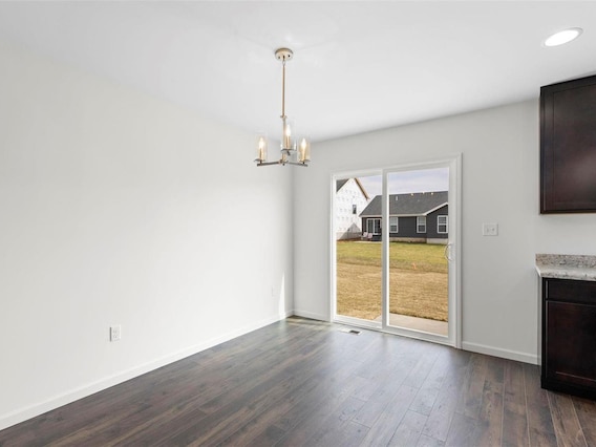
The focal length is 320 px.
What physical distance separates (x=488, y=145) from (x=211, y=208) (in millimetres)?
3065

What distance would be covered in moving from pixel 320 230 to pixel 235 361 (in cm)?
215

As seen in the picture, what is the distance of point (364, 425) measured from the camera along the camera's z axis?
7.25 feet

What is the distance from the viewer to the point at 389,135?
4080mm

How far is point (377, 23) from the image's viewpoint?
1.99 m

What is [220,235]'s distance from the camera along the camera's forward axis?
12.2 feet

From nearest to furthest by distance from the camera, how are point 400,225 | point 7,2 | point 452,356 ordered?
point 7,2 → point 452,356 → point 400,225

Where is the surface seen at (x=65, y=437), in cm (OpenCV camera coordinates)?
(-152, 139, 205)

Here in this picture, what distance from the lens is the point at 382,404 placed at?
2464mm

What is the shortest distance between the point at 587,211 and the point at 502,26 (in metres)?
1.78

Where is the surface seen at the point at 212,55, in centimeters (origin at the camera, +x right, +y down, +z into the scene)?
(-62, -123, 232)

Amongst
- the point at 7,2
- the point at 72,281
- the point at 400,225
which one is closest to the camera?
the point at 7,2

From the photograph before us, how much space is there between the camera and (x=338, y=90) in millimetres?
2954

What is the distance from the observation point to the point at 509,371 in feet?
9.94

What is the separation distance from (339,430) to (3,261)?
2535mm

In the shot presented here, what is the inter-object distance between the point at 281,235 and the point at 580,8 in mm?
3626

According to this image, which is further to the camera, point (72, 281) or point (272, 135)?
point (272, 135)

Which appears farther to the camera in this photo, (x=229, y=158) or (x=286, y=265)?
(x=286, y=265)

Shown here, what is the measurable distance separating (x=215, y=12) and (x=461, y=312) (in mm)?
3599

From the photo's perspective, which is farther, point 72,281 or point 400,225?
point 400,225

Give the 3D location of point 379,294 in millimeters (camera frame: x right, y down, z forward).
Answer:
(1058, 926, 4242)

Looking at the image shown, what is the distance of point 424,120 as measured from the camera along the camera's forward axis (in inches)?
149

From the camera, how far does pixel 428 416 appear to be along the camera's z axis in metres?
2.32
